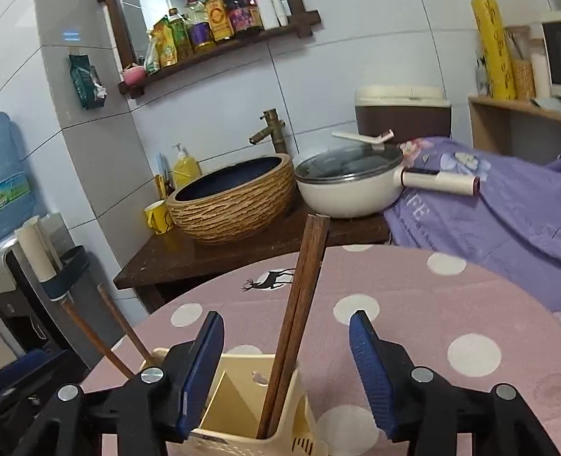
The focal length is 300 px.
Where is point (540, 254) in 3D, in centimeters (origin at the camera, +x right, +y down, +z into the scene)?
(51.7, 4.7, 42.8)

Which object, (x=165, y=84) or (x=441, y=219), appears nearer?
(x=441, y=219)

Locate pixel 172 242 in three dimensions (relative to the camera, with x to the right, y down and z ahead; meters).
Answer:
(-0.350, 0.046, 0.931)

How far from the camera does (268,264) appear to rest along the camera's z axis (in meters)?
0.644

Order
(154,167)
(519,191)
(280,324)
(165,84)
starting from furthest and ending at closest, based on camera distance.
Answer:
(154,167)
(165,84)
(519,191)
(280,324)

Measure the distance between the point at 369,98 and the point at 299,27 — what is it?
13.77 inches

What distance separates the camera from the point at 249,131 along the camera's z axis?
1056 millimetres

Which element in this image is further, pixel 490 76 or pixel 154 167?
pixel 154 167

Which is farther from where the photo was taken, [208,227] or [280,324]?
[208,227]

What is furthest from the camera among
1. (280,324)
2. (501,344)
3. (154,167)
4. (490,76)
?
(154,167)

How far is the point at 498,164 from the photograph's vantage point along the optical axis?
56.8cm

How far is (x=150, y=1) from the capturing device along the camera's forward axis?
856 millimetres

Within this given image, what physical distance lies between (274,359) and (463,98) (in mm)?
1158

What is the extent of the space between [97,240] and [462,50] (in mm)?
1449

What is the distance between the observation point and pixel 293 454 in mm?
167

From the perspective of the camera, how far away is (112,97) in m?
0.932

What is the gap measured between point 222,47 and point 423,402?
103.7 centimetres

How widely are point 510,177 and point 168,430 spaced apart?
0.752 meters

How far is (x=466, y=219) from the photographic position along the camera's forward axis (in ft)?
1.853

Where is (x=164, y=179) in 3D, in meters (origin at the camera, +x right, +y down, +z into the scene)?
(-0.452, -0.190, 1.095)

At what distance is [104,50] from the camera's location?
0.878 meters

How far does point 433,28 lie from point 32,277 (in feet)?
5.085

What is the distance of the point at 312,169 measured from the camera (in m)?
0.746
